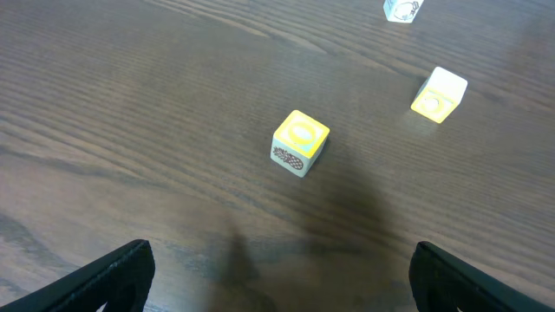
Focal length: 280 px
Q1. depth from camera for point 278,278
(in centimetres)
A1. The depth of point 278,278 is 17.3 centimetres.

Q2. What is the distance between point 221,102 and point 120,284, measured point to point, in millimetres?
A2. Straight-line distance, point 221,102 to point 120,284: 179 millimetres.

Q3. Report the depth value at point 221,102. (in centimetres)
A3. Point 221,102 sits 23.7 centimetres from the camera.

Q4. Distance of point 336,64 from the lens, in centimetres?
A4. In this image, the depth of point 336,64 is roughly 27.6 centimetres.

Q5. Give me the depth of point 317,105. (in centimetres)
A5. Point 317,105 sits 24.7 centimetres from the camera.

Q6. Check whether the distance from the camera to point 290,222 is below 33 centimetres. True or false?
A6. True.

